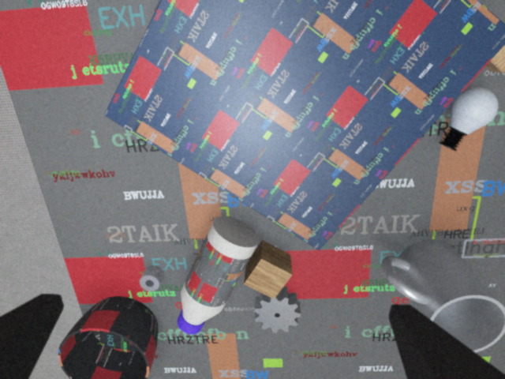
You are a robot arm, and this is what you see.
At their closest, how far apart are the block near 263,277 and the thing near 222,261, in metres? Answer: About 0.005 m.
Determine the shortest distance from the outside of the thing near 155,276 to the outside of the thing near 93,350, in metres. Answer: About 0.031 m.
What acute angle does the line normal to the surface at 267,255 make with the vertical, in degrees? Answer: About 90°.
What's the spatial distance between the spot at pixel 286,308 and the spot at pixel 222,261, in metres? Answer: About 0.109 m.
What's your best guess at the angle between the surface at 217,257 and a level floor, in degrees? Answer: About 19°.
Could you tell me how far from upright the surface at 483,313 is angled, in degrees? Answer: About 0°.
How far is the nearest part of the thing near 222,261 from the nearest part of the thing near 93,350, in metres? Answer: About 0.035 m.
